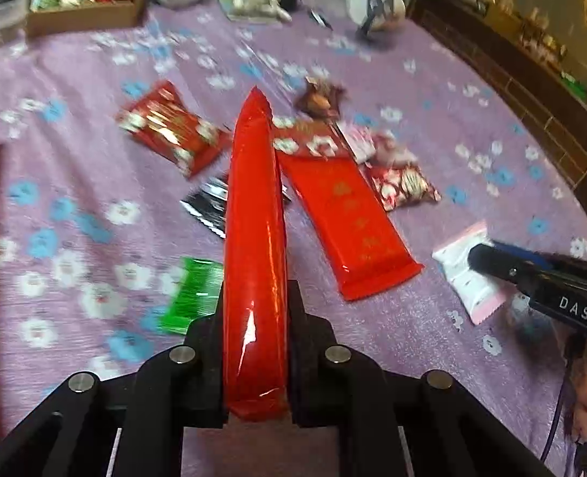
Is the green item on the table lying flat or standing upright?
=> Lying flat
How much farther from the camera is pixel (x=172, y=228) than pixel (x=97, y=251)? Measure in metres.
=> 0.025 m
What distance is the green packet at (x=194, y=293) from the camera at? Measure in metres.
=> 0.163 m
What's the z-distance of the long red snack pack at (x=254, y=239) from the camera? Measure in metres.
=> 0.090 m
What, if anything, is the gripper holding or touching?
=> The gripper is holding a long, shiny red packet.
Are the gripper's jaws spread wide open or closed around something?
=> Closed around an object
